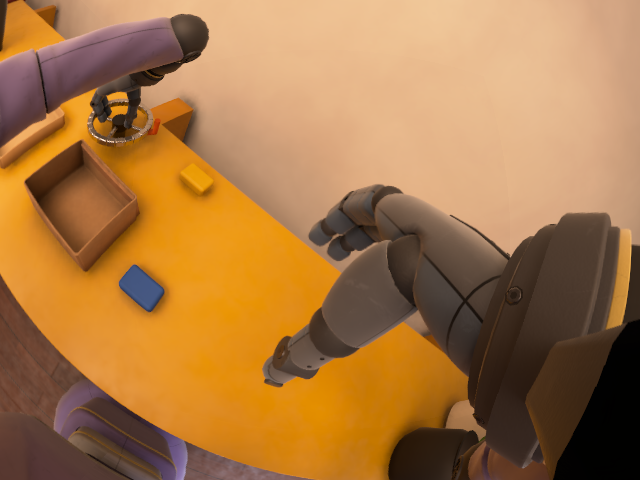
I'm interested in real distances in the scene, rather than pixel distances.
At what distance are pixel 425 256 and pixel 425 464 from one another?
51.5 centimetres

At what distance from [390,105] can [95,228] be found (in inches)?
22.60

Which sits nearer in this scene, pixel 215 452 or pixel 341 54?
pixel 215 452

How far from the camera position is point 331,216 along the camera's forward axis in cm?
16.0

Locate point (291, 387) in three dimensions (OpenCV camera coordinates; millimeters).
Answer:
(-46, 237, 338)

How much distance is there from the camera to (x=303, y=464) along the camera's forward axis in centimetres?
27.1

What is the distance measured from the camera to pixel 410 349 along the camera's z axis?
0.56 m

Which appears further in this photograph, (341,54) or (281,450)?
(341,54)

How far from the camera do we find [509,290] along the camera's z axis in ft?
0.12

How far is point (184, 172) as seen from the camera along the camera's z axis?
0.37m

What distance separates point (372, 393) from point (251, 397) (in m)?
0.26

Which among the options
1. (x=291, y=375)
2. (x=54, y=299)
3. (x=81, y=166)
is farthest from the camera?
(x=81, y=166)

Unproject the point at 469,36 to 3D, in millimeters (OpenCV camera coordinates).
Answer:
(284, -386, 280)

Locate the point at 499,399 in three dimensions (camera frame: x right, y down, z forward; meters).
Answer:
(0.032, 0.028, 0.028)

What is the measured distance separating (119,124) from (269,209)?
1.639ft

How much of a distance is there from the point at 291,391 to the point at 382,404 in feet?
0.75

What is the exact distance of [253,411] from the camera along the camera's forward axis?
11.11 inches

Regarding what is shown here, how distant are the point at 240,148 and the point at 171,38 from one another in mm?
446

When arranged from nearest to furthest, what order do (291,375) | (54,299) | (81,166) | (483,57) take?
(291,375), (54,299), (81,166), (483,57)

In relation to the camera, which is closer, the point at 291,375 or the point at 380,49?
the point at 291,375

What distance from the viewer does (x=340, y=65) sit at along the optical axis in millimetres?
406

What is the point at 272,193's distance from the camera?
0.69 metres

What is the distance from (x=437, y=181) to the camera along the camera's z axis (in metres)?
0.51
